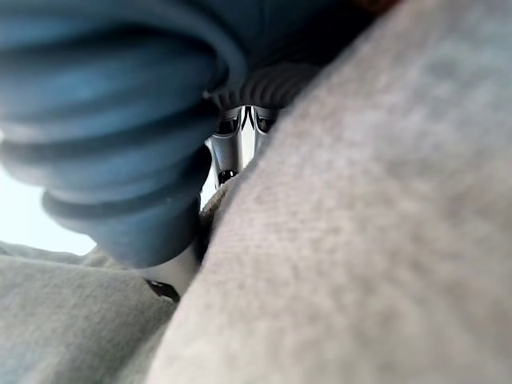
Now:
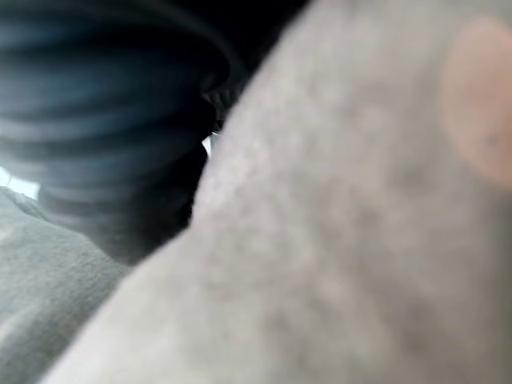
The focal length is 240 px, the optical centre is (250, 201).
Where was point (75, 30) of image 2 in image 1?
on the gripper
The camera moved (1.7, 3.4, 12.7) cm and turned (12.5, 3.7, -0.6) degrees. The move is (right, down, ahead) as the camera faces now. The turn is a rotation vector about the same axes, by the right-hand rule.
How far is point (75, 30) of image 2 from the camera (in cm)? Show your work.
Same point in image 1: it moves with the camera, so can't triangulate
Estimated depth ≈ 3.4 cm
